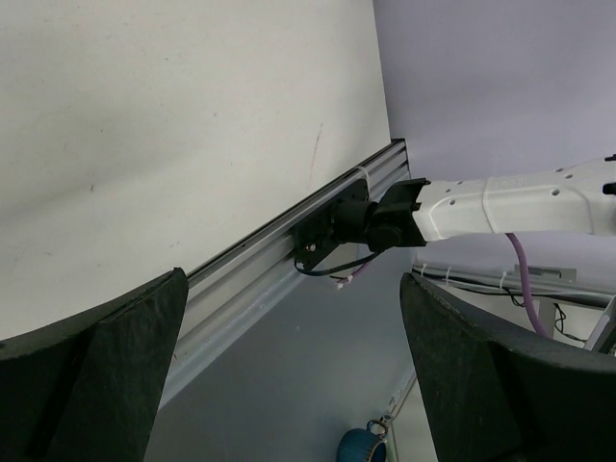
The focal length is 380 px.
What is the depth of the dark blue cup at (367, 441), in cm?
64.2
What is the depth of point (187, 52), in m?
0.36
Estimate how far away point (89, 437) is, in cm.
8.5
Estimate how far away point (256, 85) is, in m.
0.43
